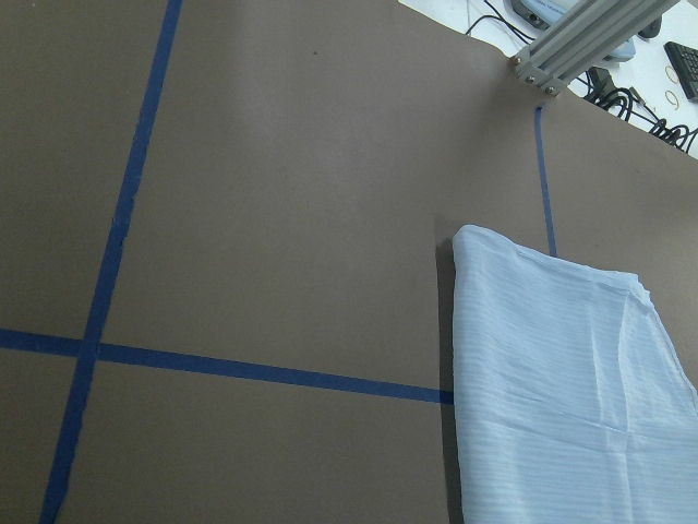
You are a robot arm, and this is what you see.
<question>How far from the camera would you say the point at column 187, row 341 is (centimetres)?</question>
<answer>Roughly 31.3 cm.</answer>
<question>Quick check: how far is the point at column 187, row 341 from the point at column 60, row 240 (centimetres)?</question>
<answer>Roughly 9.4 cm.</answer>
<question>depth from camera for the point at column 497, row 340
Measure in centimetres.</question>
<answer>Roughly 43.6 cm.</answer>
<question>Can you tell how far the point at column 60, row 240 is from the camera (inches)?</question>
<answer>Roughly 11.7 in.</answer>
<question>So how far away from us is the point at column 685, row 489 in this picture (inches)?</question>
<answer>Roughly 19.3 in.</answer>
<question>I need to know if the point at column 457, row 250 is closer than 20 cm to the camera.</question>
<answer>No.</answer>
